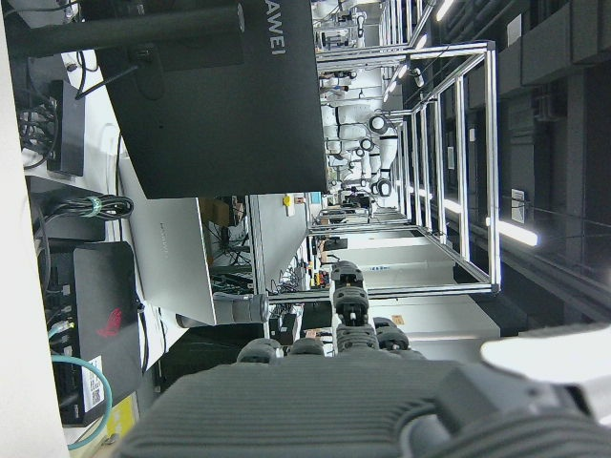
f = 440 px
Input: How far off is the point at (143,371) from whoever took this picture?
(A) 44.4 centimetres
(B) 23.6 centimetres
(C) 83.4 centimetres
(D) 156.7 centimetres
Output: C
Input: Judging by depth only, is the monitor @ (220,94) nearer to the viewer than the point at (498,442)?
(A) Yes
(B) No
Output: B
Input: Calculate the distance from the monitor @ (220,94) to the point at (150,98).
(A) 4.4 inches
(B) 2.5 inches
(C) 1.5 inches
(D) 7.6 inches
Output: A
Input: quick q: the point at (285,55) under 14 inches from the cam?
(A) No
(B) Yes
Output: A
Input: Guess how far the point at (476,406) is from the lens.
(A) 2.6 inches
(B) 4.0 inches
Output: A
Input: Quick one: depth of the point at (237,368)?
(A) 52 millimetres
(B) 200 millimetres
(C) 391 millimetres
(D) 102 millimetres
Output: D
